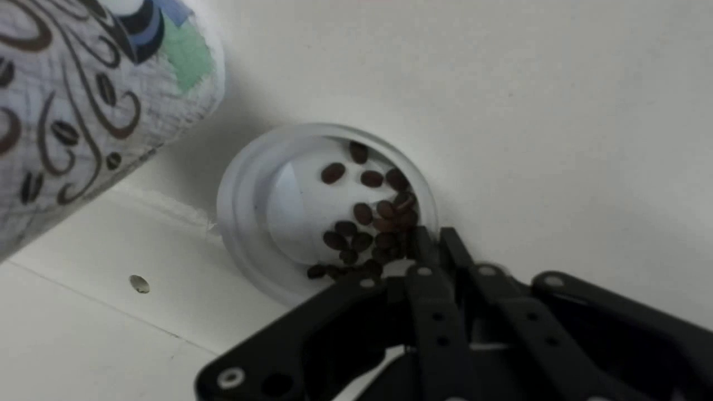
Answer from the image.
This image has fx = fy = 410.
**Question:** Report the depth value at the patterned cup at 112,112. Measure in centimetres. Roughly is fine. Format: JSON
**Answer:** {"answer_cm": 11}

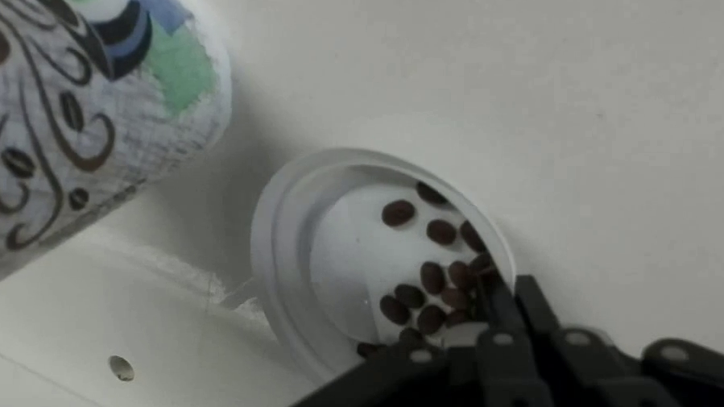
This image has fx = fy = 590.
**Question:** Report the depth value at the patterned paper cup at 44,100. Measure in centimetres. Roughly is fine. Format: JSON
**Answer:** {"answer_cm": 13}

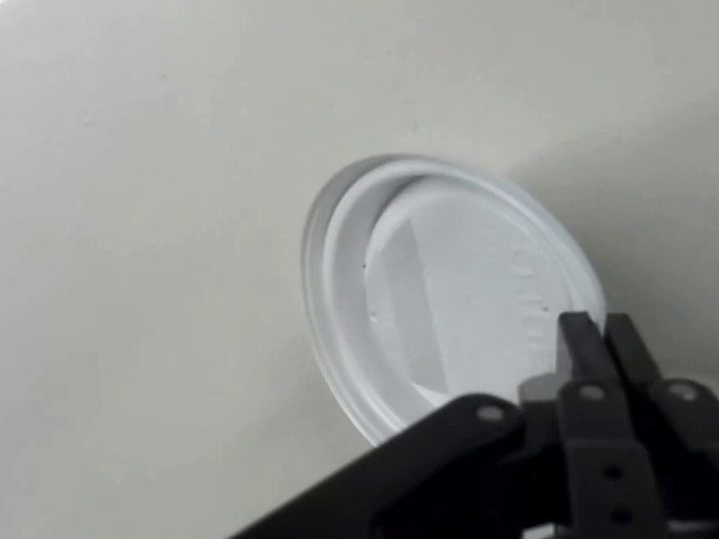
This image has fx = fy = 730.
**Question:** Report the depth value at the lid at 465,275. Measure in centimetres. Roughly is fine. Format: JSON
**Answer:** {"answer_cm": 19}

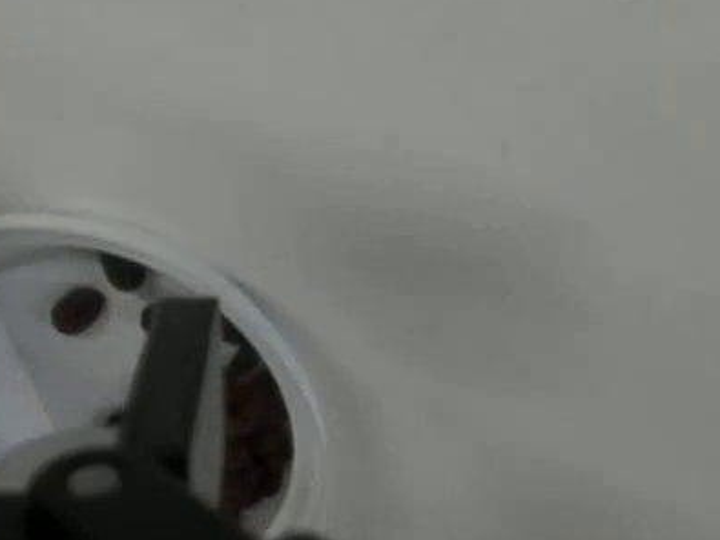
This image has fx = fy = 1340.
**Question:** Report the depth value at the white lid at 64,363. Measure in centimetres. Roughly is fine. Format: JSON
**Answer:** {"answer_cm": 25}

